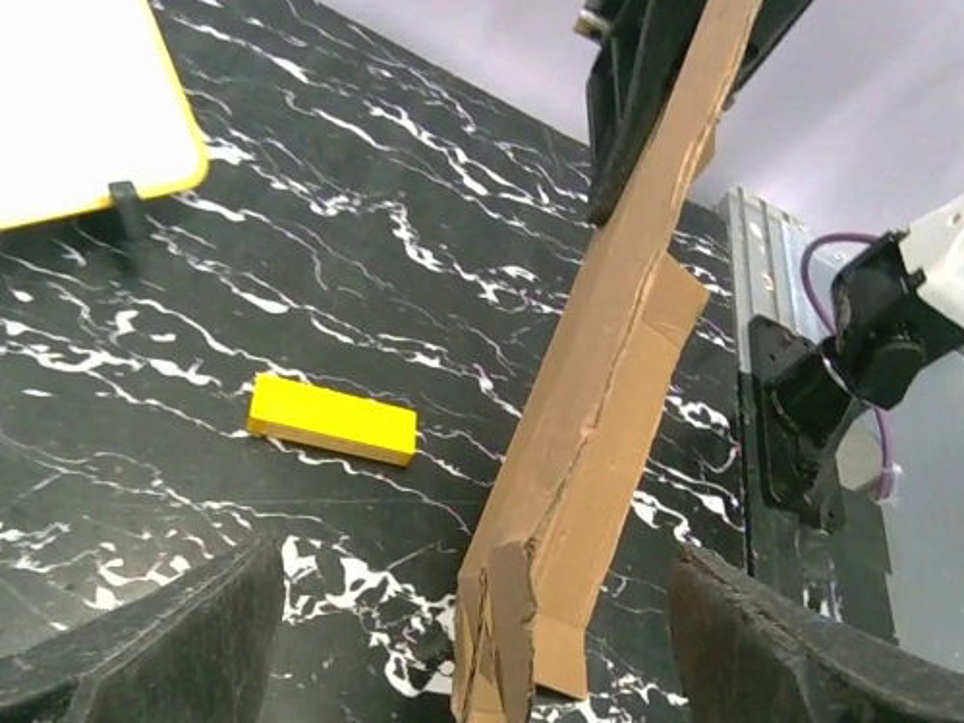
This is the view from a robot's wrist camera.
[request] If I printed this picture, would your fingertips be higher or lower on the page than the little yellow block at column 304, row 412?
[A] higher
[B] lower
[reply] B
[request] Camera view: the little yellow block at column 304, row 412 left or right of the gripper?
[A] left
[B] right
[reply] A
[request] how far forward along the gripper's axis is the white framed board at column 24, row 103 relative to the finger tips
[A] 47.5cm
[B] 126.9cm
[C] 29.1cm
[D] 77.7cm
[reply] C
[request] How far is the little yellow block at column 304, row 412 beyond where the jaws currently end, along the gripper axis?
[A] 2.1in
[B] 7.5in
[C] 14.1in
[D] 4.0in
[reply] B
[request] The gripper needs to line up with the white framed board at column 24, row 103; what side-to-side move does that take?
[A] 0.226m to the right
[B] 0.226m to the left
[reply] B
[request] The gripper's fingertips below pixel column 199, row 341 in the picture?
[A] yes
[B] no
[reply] A
